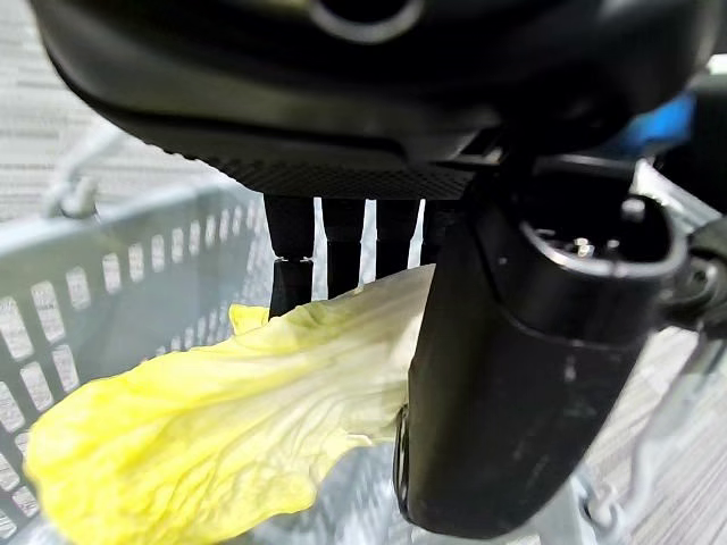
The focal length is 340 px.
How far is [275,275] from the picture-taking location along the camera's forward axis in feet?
0.452

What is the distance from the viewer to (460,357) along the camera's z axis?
0.193 feet

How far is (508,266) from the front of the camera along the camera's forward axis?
0.049m

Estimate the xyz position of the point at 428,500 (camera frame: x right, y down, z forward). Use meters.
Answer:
(0.011, 0.049, 0.079)

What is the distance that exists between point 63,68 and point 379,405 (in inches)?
3.96

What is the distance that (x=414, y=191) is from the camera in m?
0.079

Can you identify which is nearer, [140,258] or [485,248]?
[485,248]

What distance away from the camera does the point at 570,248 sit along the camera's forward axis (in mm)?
49

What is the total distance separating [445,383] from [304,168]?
0.051 metres

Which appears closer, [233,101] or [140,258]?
[233,101]

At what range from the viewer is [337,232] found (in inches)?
4.88

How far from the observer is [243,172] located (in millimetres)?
74

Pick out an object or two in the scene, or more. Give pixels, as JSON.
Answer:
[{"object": "cabbage", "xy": [215, 426]}]

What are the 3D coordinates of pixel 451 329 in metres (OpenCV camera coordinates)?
(0.012, 0.008, 0.061)

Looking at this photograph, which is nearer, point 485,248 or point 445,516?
point 485,248

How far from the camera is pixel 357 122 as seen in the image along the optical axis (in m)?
0.052
